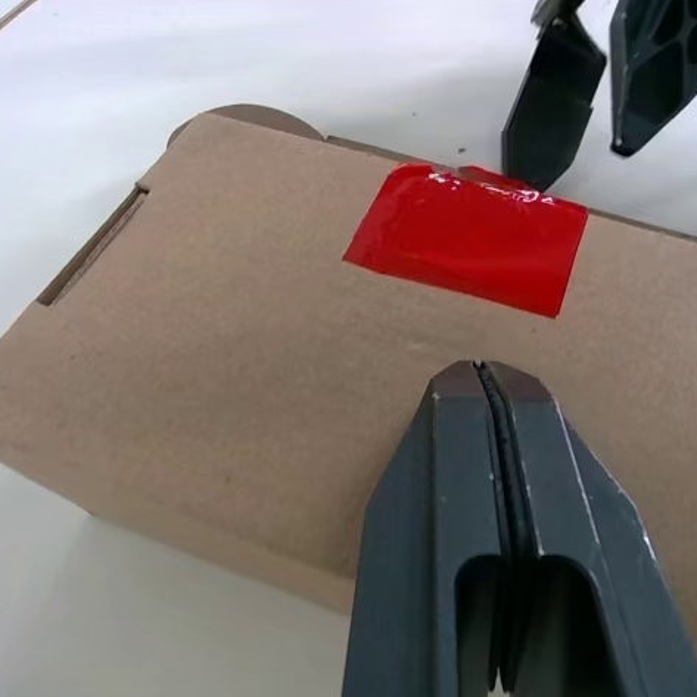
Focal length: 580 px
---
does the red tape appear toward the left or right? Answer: right
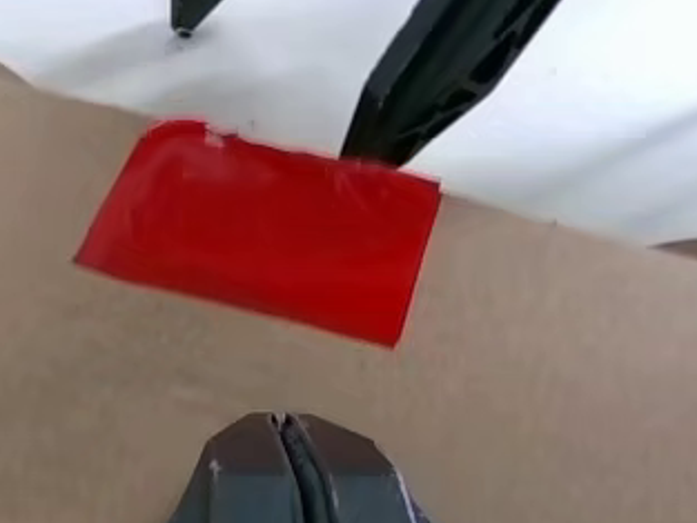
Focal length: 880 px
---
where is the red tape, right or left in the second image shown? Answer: left
